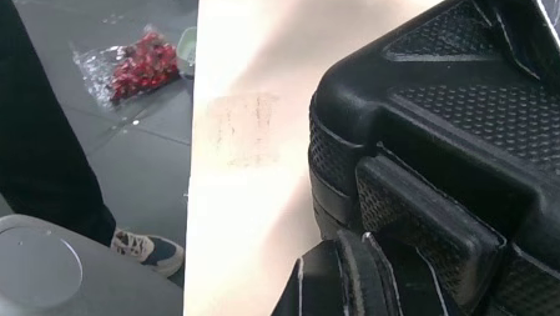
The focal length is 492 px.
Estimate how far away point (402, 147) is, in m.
0.088
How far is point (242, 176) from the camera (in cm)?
17.1
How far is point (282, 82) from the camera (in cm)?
20.9
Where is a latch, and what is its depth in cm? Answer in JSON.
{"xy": [427, 225], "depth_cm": 8.4}
